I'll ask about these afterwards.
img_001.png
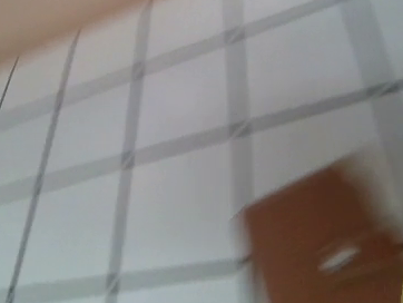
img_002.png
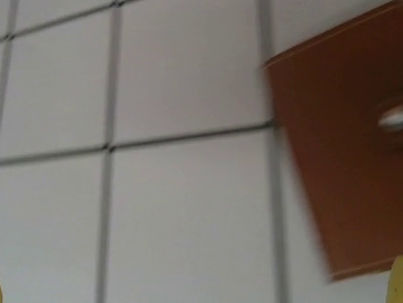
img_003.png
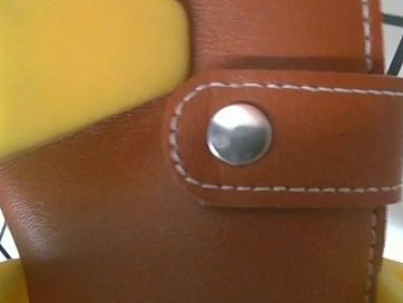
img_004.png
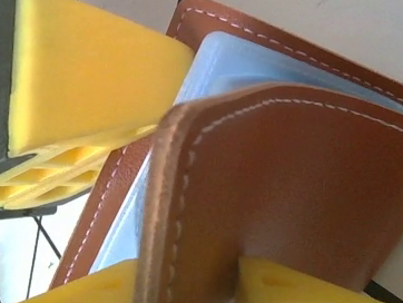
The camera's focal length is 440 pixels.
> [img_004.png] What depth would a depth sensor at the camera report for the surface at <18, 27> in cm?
Its depth is about 8.3 centimetres.
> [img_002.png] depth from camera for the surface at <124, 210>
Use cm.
Somewhere near 24.8 centimetres.
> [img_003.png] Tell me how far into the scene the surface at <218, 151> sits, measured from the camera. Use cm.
Depth: 6.9 centimetres.
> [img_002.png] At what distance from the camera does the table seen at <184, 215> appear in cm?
Approximately 23.2 centimetres.
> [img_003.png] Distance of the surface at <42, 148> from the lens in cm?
It's about 7.8 centimetres away.
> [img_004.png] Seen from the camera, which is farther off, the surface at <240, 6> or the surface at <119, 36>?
The surface at <240, 6> sits farther back.
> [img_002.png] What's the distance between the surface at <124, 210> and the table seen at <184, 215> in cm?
3.8 centimetres or so.
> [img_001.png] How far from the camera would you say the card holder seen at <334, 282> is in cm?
The card holder seen at <334, 282> sits about 22.7 centimetres away.
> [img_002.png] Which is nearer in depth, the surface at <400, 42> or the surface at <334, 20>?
The surface at <400, 42> sits closer.
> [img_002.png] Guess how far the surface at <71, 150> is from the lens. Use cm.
Maybe 27.4 centimetres.
